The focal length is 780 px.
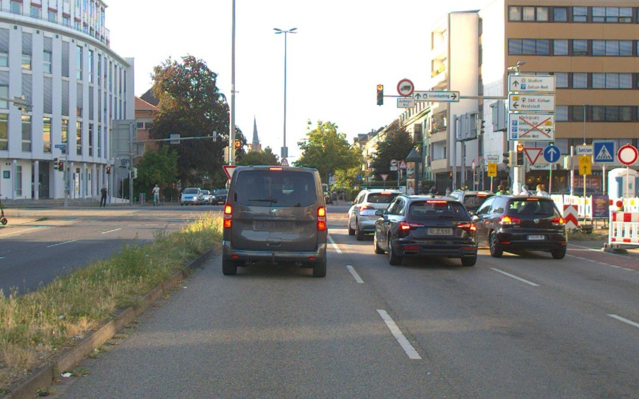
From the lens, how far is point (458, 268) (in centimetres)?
1599

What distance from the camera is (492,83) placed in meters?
73.4

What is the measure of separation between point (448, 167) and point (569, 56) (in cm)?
1509

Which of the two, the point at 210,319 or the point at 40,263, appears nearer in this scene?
the point at 210,319

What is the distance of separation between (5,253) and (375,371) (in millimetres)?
14560

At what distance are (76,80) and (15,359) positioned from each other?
75.1m

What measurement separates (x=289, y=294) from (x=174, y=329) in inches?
130

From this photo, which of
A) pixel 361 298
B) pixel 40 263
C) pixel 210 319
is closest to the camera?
pixel 210 319

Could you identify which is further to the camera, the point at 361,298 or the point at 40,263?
the point at 40,263

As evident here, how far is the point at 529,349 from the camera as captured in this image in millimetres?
7815

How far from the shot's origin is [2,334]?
6581 mm

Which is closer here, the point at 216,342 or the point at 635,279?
the point at 216,342

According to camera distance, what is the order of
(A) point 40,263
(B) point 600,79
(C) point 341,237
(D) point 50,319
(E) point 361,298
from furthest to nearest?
(B) point 600,79
(C) point 341,237
(A) point 40,263
(E) point 361,298
(D) point 50,319

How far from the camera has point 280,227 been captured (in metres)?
13.3

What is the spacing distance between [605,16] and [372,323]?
6922 cm

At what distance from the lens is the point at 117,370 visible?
641 centimetres

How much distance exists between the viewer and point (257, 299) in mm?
10908

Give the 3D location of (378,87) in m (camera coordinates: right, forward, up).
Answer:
(2.42, 32.62, 4.46)

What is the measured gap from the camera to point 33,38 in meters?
71.4

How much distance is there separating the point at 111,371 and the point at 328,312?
4.07 m

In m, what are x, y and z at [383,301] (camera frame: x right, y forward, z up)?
(0.90, 11.09, -1.37)

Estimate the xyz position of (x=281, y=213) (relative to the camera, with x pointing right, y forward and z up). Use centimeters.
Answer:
(-64, 1333, -22)

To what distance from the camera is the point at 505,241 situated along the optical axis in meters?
18.7
